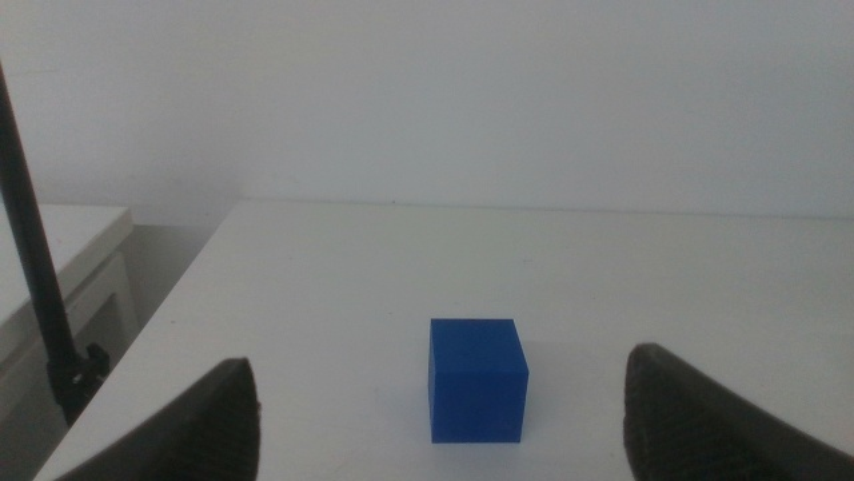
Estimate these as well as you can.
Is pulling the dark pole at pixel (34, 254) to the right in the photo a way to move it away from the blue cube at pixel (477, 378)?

no

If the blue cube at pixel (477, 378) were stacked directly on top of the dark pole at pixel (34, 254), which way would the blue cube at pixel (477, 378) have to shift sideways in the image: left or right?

left

